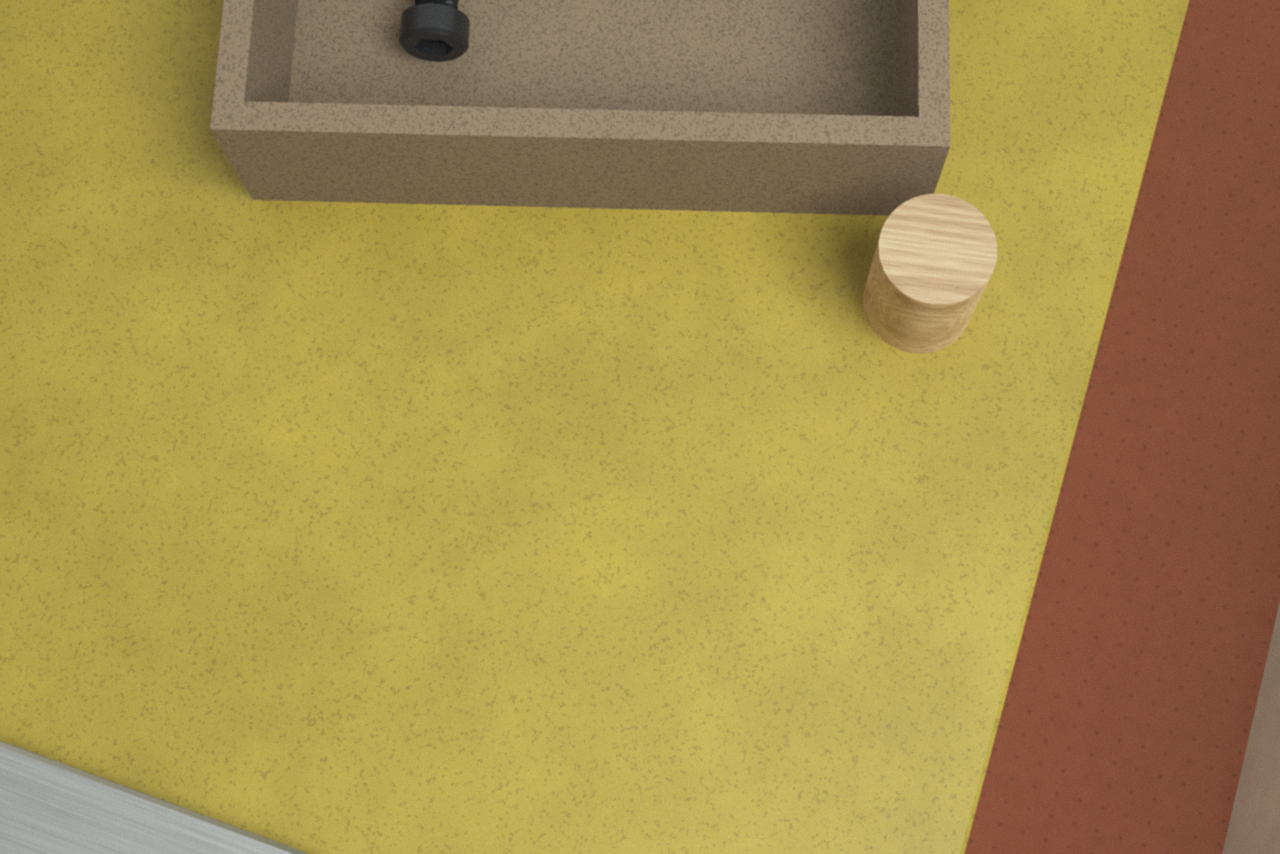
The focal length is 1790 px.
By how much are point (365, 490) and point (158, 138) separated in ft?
0.631

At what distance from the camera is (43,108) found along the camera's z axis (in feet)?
2.672

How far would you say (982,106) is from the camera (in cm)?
80.4

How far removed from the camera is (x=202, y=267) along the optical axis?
792 mm

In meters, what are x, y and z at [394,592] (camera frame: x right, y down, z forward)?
(-0.103, 0.070, 0.752)

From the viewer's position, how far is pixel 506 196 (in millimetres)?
786

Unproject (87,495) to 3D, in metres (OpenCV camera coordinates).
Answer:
(-0.237, 0.029, 0.766)

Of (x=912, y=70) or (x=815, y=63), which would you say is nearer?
(x=912, y=70)

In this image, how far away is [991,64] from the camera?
80.9cm

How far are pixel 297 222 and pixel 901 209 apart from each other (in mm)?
269

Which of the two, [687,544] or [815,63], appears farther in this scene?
[815,63]

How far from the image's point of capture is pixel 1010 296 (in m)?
0.780

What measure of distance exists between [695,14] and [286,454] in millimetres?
271

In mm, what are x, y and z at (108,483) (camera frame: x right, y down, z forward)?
(-228, 24, 767)

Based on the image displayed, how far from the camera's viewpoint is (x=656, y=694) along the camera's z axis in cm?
73.8

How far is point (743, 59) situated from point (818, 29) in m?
0.037

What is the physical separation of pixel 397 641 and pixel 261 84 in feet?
0.796

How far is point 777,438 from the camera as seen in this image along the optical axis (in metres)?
0.766

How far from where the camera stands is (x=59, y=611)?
2.471 ft

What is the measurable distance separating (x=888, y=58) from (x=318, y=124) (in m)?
0.260
